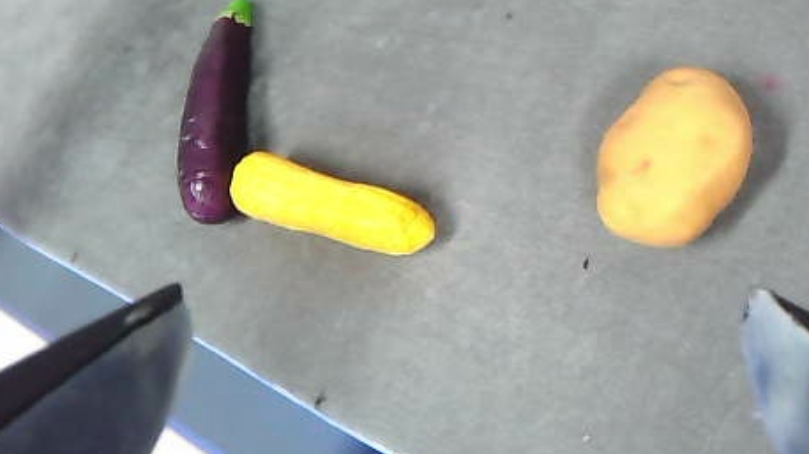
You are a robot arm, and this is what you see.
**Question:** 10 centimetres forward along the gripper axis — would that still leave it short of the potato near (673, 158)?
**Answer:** yes

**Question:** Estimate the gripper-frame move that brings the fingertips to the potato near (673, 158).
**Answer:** 9.3 centimetres to the right, then 6.2 centimetres down, then 22.1 centimetres forward

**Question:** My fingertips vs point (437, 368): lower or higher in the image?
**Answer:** higher

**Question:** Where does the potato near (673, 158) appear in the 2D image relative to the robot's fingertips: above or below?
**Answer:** above

